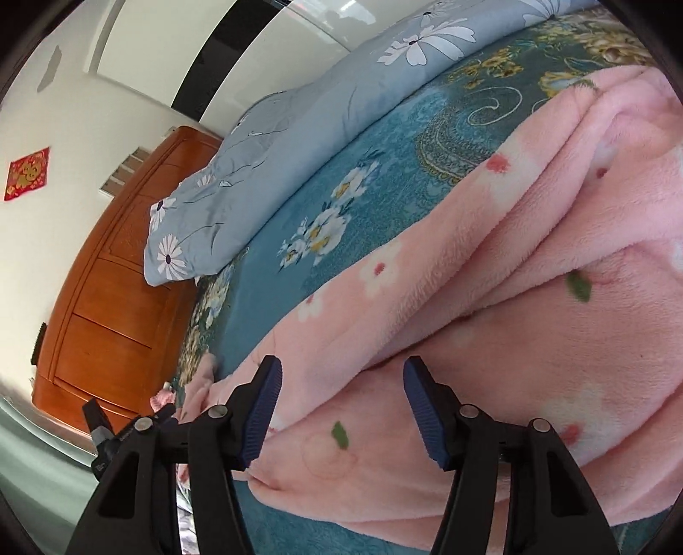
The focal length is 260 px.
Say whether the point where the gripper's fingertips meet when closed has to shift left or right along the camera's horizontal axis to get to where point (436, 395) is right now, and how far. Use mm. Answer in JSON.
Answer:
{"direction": "right", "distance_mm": 32}

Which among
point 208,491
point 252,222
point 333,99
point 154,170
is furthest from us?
point 154,170

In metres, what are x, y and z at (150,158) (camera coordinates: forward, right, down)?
(1.023, -1.050, -0.749)

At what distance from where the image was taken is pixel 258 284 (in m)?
0.475

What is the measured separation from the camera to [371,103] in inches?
13.71

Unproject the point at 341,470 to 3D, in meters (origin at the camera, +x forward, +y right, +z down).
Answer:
(0.127, 0.001, 0.102)

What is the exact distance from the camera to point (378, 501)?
0.327ft

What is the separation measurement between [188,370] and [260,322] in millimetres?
467

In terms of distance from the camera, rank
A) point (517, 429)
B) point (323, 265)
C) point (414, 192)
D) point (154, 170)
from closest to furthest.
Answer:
1. point (517, 429)
2. point (414, 192)
3. point (323, 265)
4. point (154, 170)

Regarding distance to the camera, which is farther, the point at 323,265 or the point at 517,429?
the point at 323,265

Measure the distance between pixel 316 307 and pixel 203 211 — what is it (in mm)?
797

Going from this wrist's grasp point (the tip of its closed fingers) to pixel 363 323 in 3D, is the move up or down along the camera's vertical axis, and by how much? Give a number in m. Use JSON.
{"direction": "up", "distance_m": 0.022}

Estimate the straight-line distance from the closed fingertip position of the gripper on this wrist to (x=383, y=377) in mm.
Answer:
23

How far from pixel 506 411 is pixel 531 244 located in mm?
67

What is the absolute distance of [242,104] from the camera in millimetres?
1338

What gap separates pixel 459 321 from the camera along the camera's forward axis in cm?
11.8

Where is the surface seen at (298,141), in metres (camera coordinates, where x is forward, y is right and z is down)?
(0.511, -0.094, -0.341)

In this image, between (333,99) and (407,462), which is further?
(333,99)

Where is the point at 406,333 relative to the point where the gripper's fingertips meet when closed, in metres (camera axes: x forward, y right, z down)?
(-0.008, 0.030, -0.018)

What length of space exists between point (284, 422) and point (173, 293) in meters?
1.013

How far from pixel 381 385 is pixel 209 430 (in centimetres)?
9.1

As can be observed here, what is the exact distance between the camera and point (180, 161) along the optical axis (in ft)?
3.698

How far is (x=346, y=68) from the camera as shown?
2.148 ft

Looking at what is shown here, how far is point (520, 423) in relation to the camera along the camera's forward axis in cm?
7.3

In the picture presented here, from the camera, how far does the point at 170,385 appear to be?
0.765 metres

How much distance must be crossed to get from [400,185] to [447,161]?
0.061 metres

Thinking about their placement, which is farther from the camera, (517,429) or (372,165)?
(372,165)
